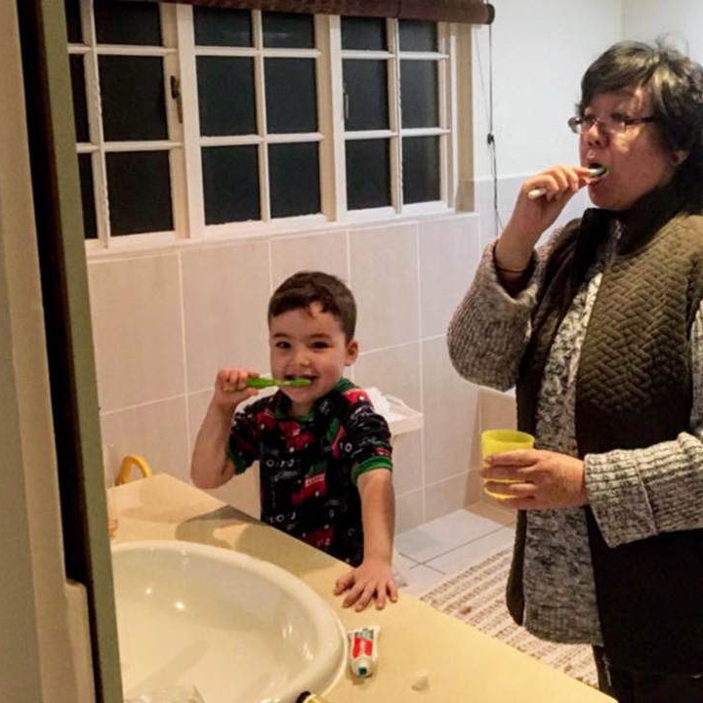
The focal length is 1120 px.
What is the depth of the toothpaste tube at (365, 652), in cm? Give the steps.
Edge pixels: (362, 627), (362, 679)
Actual span ≈ 5.5 cm
Span in pixels = 679 - 627 = 52 px
Distance from the camera = focal length × actual span / span in pixels = 1120 × 5.5 / 52 = 118.5 cm
